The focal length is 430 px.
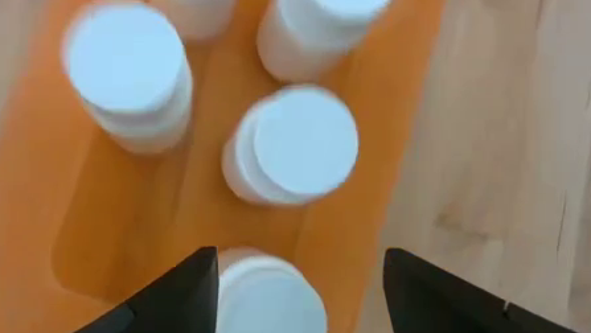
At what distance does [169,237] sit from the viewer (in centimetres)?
20.6

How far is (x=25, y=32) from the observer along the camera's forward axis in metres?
0.190

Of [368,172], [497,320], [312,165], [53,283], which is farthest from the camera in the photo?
[368,172]

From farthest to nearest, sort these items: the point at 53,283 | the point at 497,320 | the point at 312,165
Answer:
the point at 53,283
the point at 312,165
the point at 497,320

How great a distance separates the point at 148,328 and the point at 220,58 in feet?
0.555

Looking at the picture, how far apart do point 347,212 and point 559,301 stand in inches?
5.38

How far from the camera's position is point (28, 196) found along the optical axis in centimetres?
18.7

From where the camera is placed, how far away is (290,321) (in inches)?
5.13

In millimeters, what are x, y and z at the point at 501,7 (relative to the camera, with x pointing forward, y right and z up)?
(259, 118, 91)

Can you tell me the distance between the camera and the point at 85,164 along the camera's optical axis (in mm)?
194

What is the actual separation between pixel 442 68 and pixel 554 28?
7.9 cm

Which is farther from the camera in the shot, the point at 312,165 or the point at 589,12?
the point at 589,12

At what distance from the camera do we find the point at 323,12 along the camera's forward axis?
0.151 metres

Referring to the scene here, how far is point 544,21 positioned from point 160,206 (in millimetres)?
244

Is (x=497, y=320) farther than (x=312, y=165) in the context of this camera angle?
No

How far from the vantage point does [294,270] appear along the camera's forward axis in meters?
0.144

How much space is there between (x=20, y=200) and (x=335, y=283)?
0.159 meters

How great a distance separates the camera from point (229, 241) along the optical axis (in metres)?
0.214

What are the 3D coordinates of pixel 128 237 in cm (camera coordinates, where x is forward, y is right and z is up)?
(19.3, -7.8, -3.3)

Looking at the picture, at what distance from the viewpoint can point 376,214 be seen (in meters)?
0.238

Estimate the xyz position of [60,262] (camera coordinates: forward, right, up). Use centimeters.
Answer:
(18.4, -10.7, -4.3)

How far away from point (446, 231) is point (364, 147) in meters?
0.064
